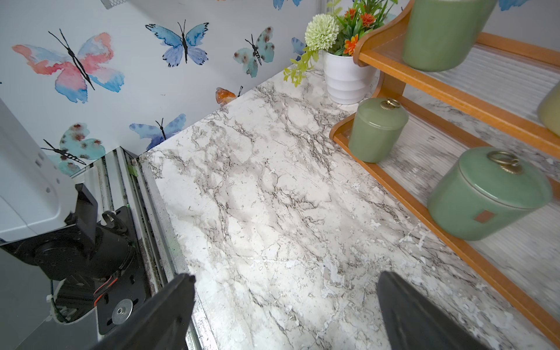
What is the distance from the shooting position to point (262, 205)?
358 mm

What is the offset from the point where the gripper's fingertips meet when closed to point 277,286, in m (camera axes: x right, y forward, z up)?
(-0.010, 0.187, -0.100)

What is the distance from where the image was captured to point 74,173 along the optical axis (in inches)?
18.79

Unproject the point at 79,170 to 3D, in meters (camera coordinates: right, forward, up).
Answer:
(-0.497, 0.482, 0.008)

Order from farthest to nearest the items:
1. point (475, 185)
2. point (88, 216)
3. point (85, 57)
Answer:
point (85, 57), point (88, 216), point (475, 185)

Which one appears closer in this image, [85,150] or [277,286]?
[277,286]

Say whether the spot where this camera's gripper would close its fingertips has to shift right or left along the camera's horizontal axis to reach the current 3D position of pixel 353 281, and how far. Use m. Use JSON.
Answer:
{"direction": "right", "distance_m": 0.095}

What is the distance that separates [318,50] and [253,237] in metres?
0.356

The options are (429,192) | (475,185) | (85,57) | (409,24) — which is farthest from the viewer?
(85,57)

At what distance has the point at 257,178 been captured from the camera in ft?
1.292

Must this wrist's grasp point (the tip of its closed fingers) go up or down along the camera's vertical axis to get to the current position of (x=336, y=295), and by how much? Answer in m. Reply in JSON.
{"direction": "down", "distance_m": 0.102}

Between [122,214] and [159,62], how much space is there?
0.344 m

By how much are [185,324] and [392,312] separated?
0.308 ft

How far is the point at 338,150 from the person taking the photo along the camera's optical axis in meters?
0.402

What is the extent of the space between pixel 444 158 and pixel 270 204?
31.9cm

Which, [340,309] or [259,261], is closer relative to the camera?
[340,309]

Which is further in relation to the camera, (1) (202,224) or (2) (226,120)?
(2) (226,120)

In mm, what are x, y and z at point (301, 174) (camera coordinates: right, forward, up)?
(40, 383, -1)

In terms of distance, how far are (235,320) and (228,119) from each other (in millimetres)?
411

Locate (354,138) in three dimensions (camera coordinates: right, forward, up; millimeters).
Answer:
(123, 328, 54)

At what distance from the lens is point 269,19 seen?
1.907 feet

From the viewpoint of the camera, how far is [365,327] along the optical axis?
241 mm

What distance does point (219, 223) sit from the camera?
35.1 cm

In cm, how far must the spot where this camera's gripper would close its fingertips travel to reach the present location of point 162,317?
5.4

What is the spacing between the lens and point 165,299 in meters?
0.079

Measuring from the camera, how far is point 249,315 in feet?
0.878

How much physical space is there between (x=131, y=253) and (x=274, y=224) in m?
0.241
